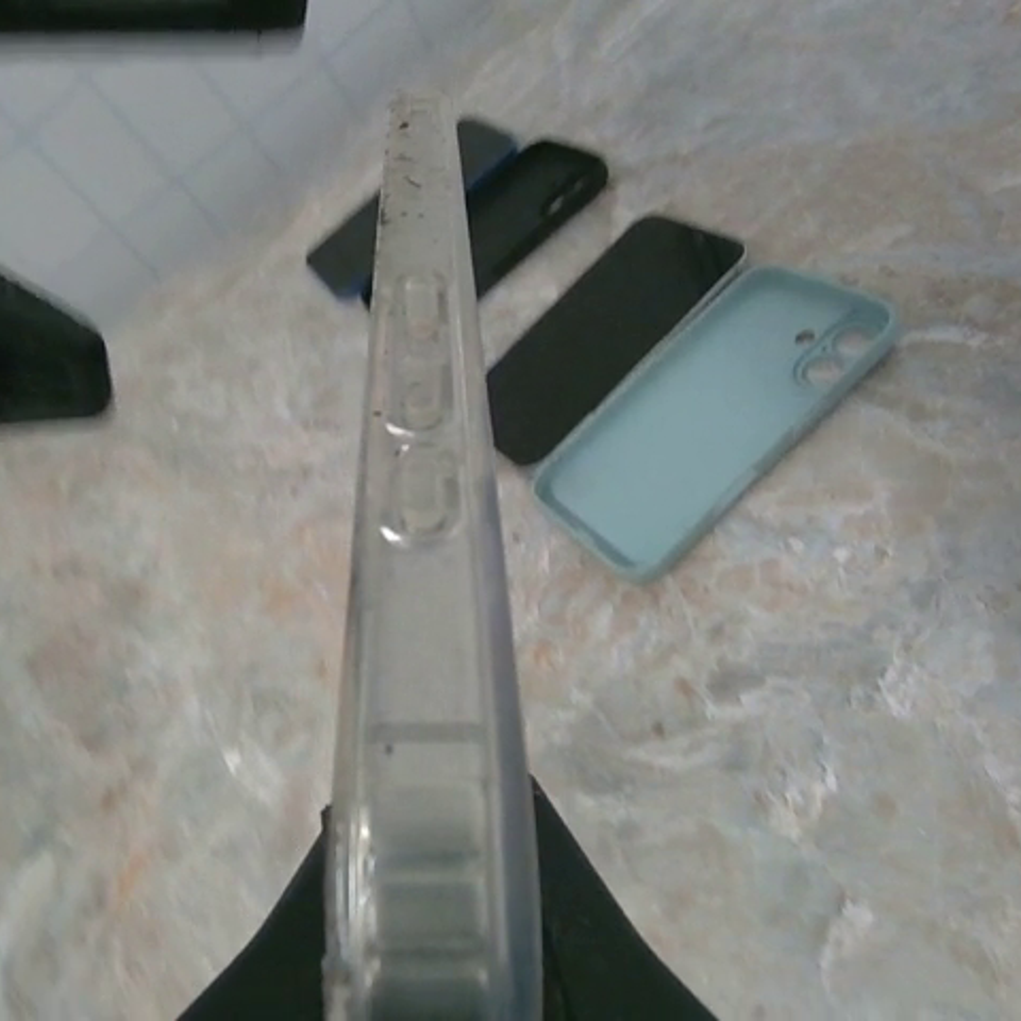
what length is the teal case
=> 150 millimeters
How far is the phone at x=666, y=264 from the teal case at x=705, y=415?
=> 89 millimeters
